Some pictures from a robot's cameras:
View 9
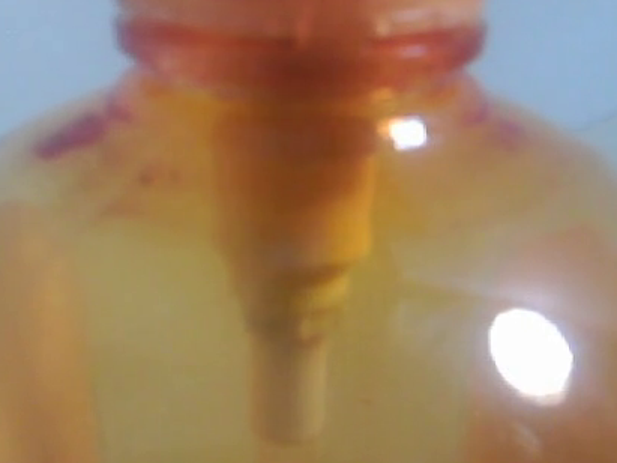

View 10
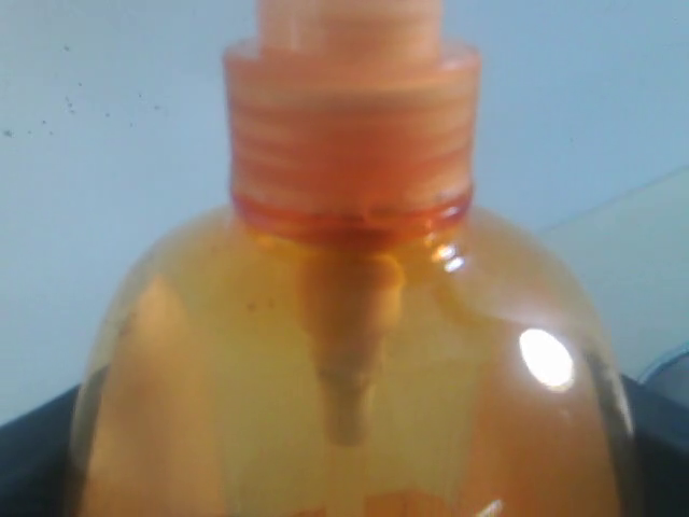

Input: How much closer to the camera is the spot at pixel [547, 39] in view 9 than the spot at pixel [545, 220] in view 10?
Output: 153 millimetres
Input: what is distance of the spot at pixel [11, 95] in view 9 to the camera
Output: 379 millimetres
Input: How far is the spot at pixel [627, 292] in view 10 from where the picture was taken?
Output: 487 millimetres
